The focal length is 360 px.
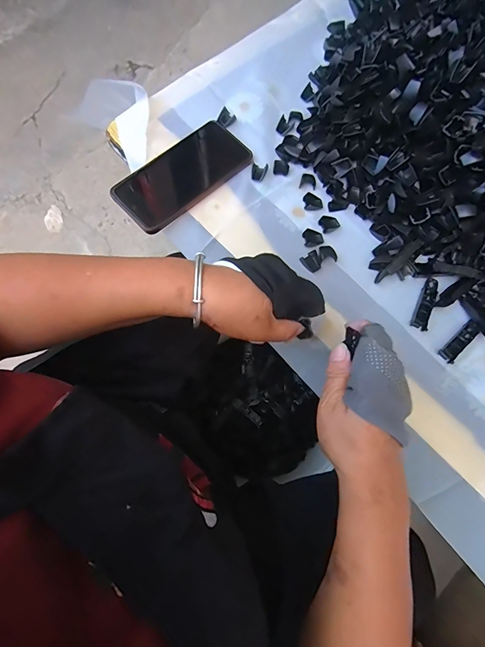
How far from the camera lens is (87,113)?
527 millimetres

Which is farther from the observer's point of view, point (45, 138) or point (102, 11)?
point (102, 11)

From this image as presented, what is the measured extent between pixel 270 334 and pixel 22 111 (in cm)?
112.6

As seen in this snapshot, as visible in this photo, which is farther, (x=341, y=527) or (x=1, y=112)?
(x=1, y=112)

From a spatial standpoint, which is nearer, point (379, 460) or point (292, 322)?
point (379, 460)

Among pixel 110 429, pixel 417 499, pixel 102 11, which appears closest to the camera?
pixel 110 429

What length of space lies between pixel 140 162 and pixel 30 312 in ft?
0.813

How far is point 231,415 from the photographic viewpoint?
0.634 m

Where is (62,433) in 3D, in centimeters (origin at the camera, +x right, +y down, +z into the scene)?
(-11.2, 6.8, 22.7)

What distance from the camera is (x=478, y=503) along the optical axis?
35.0cm

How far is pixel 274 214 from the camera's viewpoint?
43.1 centimetres

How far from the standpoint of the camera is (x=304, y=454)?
66.9 cm

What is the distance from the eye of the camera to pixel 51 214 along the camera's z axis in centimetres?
93.2

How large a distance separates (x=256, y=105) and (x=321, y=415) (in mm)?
408

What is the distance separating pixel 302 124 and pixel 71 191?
71.5 centimetres

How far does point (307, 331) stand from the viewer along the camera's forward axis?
34.6 cm

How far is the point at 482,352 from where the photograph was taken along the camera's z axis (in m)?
0.389

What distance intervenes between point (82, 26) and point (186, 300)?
1.261m

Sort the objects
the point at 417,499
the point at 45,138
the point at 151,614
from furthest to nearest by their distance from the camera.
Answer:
the point at 45,138
the point at 417,499
the point at 151,614

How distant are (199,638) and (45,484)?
12.0 cm

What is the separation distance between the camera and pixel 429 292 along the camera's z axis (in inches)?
15.99

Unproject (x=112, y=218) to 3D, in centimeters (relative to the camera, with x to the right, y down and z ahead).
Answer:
(-34.2, -27.6, 95.4)

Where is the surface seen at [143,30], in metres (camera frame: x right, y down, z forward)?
(-0.303, -0.896, 1.111)
